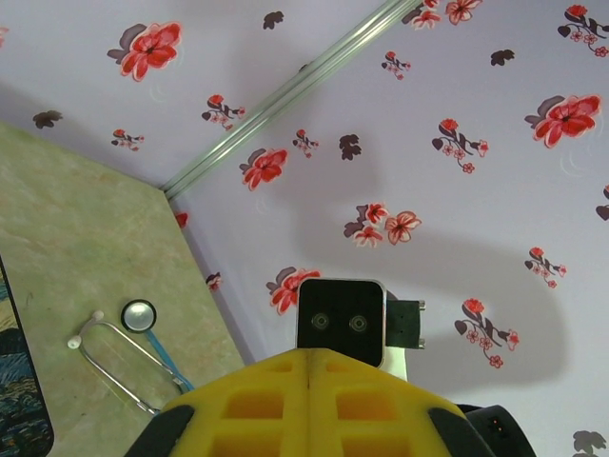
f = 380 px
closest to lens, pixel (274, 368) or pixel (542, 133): pixel (274, 368)
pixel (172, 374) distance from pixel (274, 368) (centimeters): 48.7
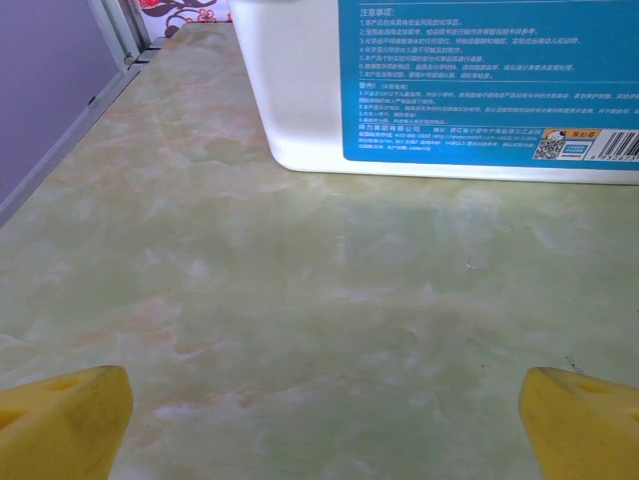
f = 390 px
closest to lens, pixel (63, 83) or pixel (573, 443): pixel (573, 443)
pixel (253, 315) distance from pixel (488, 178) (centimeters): 15.1
